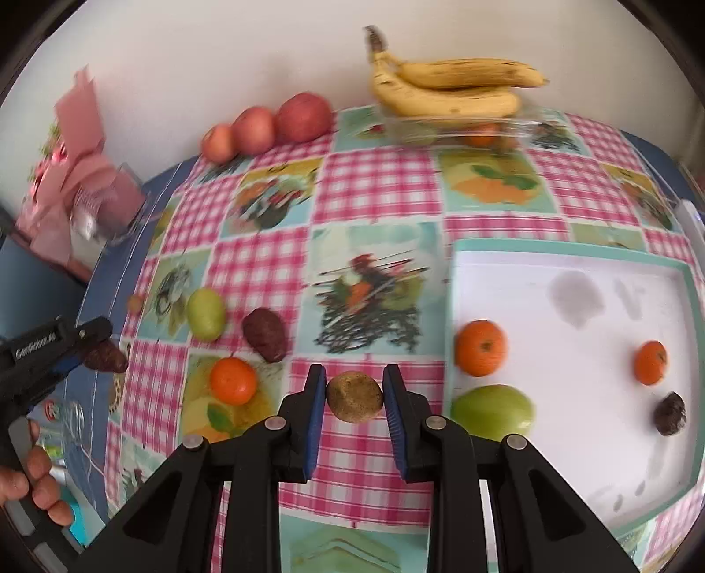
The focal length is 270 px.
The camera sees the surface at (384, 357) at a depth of 7.5 in.
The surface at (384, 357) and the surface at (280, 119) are 12.9 in apart.
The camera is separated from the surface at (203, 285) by 10.4 in.
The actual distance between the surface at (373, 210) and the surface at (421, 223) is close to 1.8 in.
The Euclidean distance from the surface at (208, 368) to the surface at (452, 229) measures 9.9 in.
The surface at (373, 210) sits 9.4 in from the camera.
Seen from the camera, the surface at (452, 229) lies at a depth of 8.3 in.
